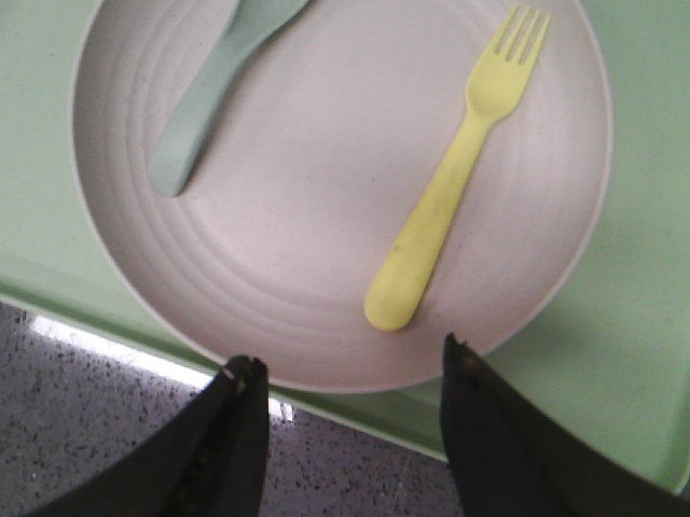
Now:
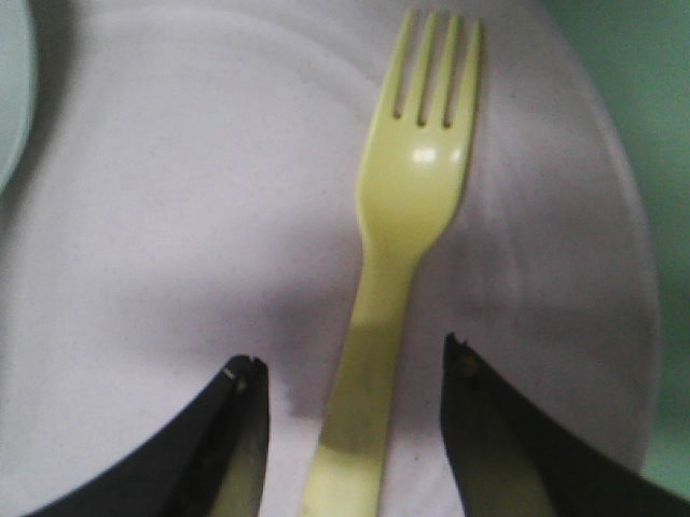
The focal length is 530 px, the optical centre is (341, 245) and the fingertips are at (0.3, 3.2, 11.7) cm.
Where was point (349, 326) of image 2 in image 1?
[442, 160]
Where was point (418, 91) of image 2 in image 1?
[510, 44]
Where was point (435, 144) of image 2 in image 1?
[512, 71]
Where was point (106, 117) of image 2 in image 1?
[340, 11]
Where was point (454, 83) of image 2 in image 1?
[529, 44]
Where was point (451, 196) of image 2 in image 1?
[515, 98]
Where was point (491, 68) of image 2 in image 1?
[551, 39]
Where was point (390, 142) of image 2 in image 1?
[490, 64]
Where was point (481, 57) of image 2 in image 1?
[546, 33]
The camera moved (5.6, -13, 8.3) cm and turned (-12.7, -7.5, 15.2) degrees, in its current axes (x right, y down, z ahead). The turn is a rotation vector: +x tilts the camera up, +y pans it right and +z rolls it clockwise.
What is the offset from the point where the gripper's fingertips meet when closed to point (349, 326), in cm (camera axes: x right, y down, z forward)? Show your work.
In image 1: (442, 160)
Lens distortion: small
With the camera's turn undone = (442, 160) rotated by (12.7, 7.5, -15.2) degrees = (480, -8)
Parallax in y = -8 - 326 = -334 px
Pixels from centre = -8 - 245 = -253 px
Depth = (focal length * move down - pixels from centre * move ahead) / parallax = (530 * (-13) - (-253) * 8.3) / (-334) = (-6890 - (-2099.9)) / (-334) = -4790.1 / (-334) = 14.3 cm
Right of the camera = (x - centre x) * depth / focal length = (349 - 341) * 14.3 / 530 = 0.2 cm
Down from the camera = (y - centre y) * depth / focal length = (326 - 245) * 14.3 / 530 = 2.2 cm
Offset = (right, down, depth) - fingertips = (0.2, 2.2, 14.3) - (0.3, 3.2, 11.7) = (-0.1, -1.0, 2.6) cm
Between the fingers? no
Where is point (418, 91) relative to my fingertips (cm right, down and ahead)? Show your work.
In image 1: (510, 44)
Lens distortion: small
With the camera's turn undone = (510, 44) rotated by (12.7, 7.5, -15.2) degrees = (530, -176)
Parallax in y = -176 - 91 = -267 px
Pixels from centre = -176 - 245 = -421 px
Depth = (focal length * move down - pixels from centre * move ahead) / parallax = (530 * (-13) - (-421) * 8.3) / (-267) = (-6890 - (-3494.3)) / (-267) = -3395.7 / (-267) = 12.7 cm
Right of the camera = (x - centre x) * depth / focal length = (418 - 341) * 12.7 / 530 = 1.8 cm
Down from the camera = (y - centre y) * depth / focal length = (91 - 245) * 12.7 / 530 = -3.7 cm
Offset = (right, down, depth) - fingertips = (1.8, -3.7, 12.7) - (0.3, 3.2, 11.7) = (1.5, -6.9, 1.0) cm
Between the fingers? no
